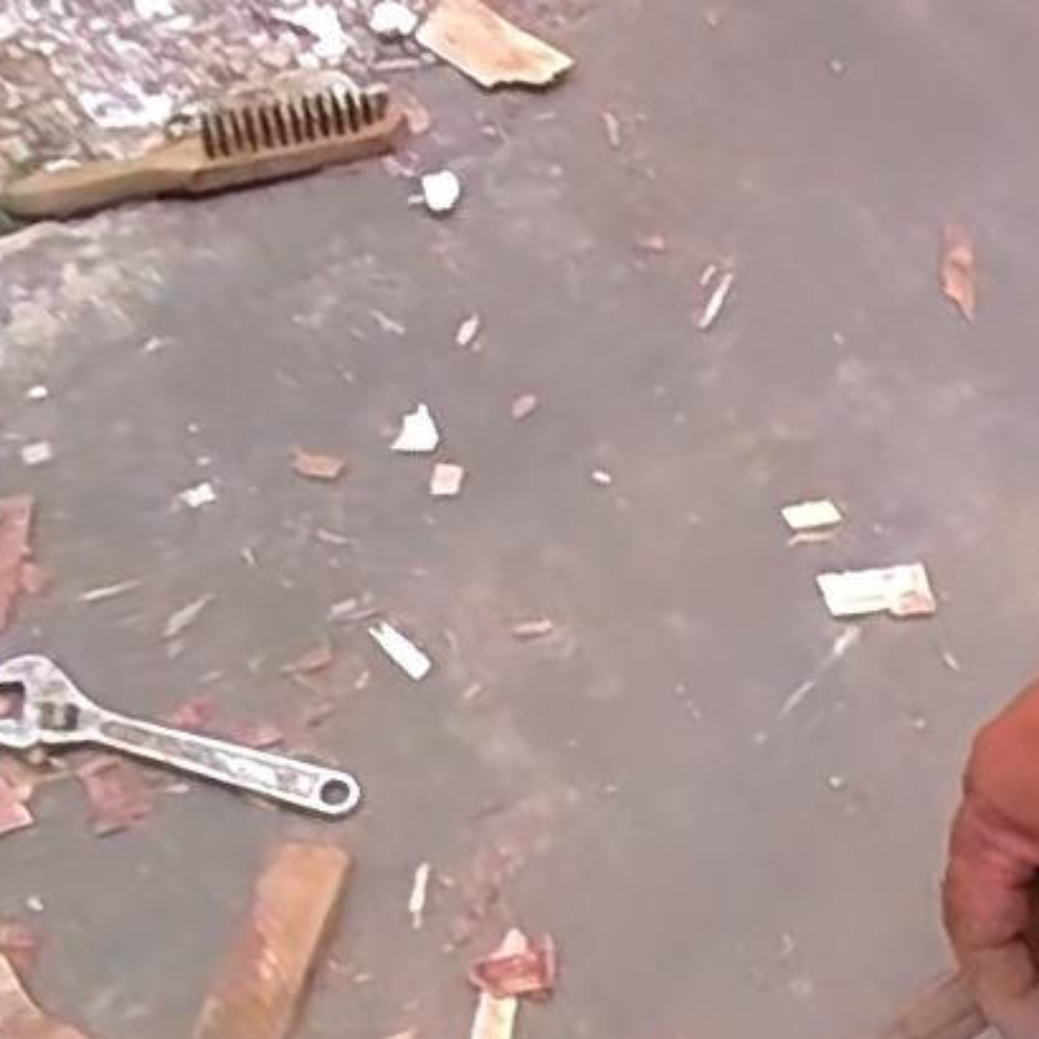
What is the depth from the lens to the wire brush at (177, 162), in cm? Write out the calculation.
Edge pixels: (0, 197), (404, 111)
Physical size parallel to the image plane ≈ 27.2 cm
Size in the image = √((404 − 0)² + (197 − 111)²) = 413 px
Focal length ≈ 1620 px
Depth = focal length × physical size / size in the image = 1620 × 27.2 / 413 = 106.7 cm
